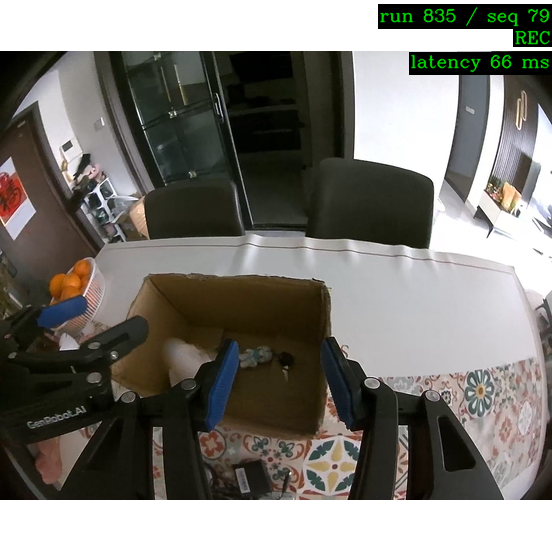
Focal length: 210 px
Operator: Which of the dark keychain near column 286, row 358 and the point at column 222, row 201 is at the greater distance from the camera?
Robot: the point at column 222, row 201
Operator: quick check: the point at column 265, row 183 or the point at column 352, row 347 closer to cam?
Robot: the point at column 352, row 347
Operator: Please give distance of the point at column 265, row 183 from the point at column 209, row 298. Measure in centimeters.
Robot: roughly 216.6 centimeters
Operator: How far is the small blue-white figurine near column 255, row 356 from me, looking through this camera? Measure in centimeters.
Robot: roughly 29.9 centimeters
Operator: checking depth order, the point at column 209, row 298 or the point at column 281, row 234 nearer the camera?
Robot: the point at column 209, row 298
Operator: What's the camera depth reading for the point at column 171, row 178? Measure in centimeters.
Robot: roughly 135.8 centimeters
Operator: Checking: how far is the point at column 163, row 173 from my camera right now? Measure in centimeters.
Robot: roughly 131.3 centimeters
